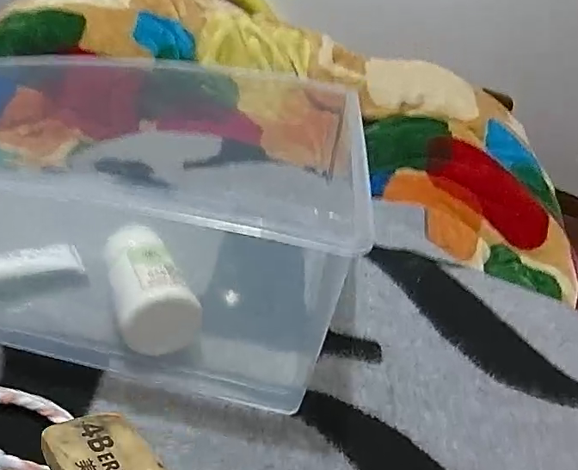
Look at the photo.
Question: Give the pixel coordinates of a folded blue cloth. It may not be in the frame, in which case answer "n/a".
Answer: n/a

Question: Is the spot at pixel (421, 50) less than 200cm from the camera?
Answer: Yes

Question: Point to the colourful quilt, then give the depth in centimetres. It may not be in the frame, in which case answer "n/a".
Answer: (223, 50), 77cm

Question: is the spot at pixel (421, 213) further away than 100cm from cam
Answer: No

